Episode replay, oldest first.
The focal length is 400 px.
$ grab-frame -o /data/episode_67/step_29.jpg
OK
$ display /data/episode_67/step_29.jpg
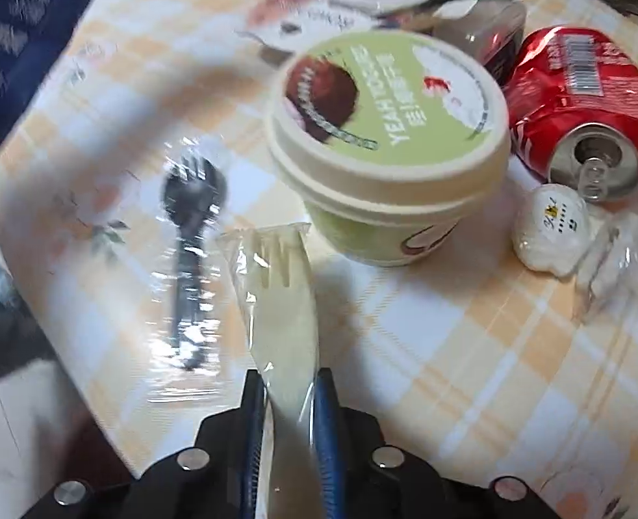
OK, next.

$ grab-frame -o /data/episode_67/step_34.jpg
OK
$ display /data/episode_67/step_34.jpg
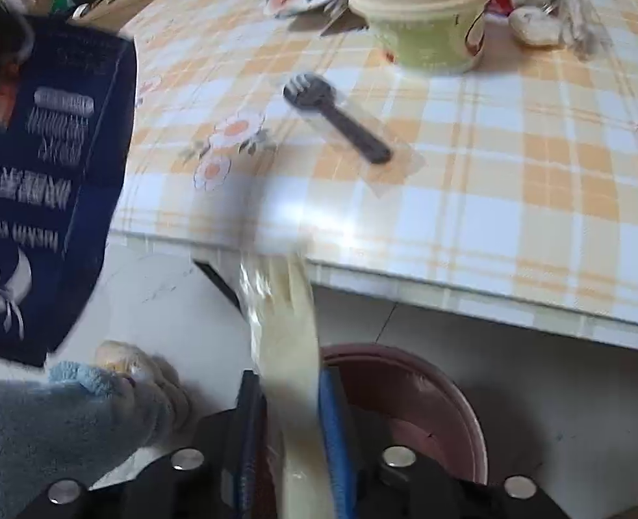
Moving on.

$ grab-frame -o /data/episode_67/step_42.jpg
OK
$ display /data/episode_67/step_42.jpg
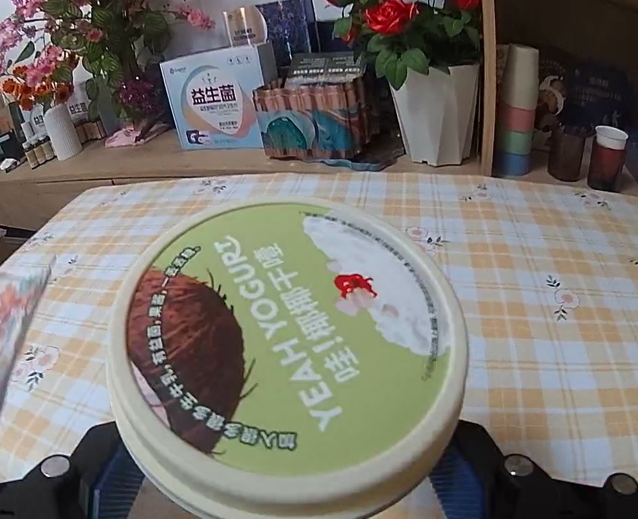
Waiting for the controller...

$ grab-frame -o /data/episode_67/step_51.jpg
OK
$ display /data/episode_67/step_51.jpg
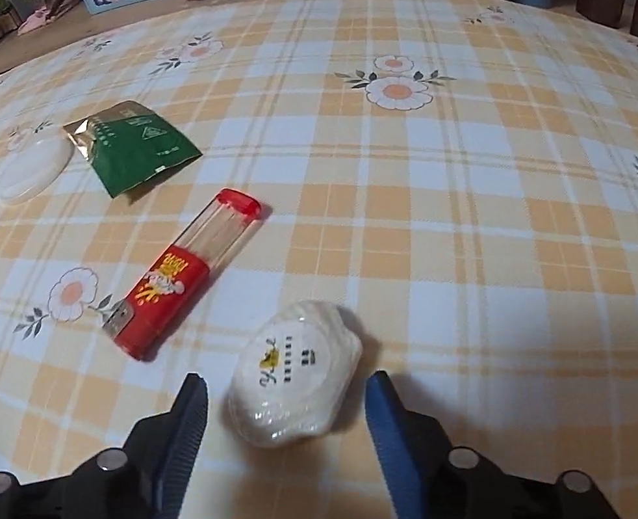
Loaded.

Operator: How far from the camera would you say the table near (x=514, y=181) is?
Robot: The depth of the table near (x=514, y=181) is 17.5 centimetres.
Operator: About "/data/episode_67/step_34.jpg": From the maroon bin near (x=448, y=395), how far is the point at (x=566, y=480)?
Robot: The Euclidean distance from the maroon bin near (x=448, y=395) to the point at (x=566, y=480) measures 34.2 centimetres.
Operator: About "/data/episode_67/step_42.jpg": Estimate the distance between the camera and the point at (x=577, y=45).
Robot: The point at (x=577, y=45) is at a depth of 67.1 centimetres.
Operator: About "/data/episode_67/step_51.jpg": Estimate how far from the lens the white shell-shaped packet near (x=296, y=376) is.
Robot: The estimated depth of the white shell-shaped packet near (x=296, y=376) from the camera is 11.7 centimetres.
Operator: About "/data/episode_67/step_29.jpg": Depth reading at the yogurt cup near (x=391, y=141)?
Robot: In camera coordinates, the yogurt cup near (x=391, y=141) has a depth of 11.3 centimetres.
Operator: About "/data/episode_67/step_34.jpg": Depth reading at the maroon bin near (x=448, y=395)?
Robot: From the lens, the maroon bin near (x=448, y=395) is about 34.2 centimetres away.
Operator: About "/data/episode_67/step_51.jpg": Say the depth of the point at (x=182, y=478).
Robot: The point at (x=182, y=478) is at a depth of 8.3 centimetres.
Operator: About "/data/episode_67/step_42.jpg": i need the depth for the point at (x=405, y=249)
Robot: From the look of it, the point at (x=405, y=249) is 10.1 centimetres from the camera.
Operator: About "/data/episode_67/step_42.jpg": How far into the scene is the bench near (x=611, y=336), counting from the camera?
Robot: The bench near (x=611, y=336) has a depth from the camera of 31.0 centimetres.
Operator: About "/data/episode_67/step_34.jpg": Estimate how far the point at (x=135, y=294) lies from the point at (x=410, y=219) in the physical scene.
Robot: In the real scene, the point at (x=410, y=219) and the point at (x=135, y=294) are separated by 86.0 centimetres, point to point.
